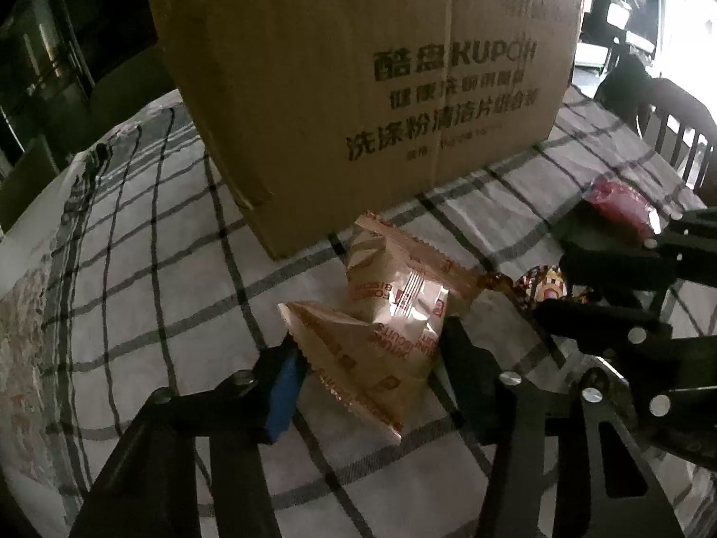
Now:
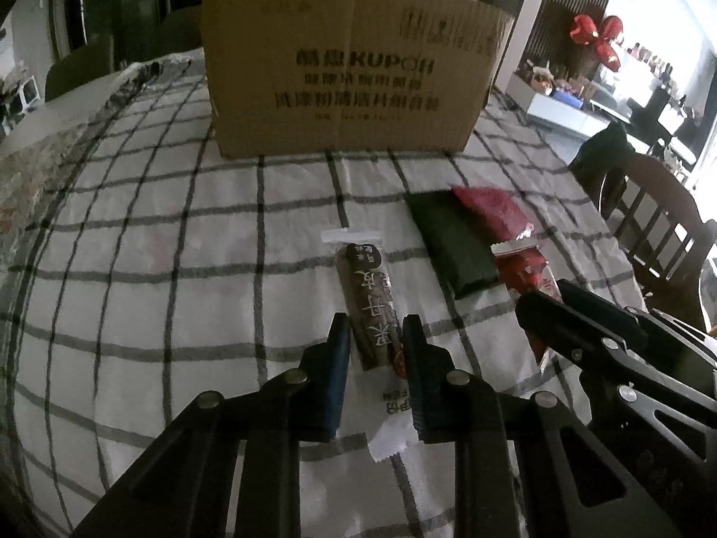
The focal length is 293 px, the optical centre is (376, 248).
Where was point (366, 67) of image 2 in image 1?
[471, 64]
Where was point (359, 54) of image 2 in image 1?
[463, 46]
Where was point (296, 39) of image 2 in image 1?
[371, 33]
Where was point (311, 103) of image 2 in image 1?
[402, 137]
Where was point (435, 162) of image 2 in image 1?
[534, 163]
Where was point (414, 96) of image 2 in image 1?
[517, 92]
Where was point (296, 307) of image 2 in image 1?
hidden
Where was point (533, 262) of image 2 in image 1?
moved
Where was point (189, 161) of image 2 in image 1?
[219, 281]
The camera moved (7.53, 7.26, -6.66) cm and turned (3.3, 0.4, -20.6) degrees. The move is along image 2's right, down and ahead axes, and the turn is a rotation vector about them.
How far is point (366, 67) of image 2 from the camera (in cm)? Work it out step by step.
Match in image 1: (471, 64)
Lens distortion: too large to triangulate
Estimated depth ≈ 18.0 cm
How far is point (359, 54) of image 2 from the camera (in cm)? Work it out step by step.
Match in image 1: (463, 46)
Lens distortion: too large to triangulate
Estimated depth ≈ 17.1 cm
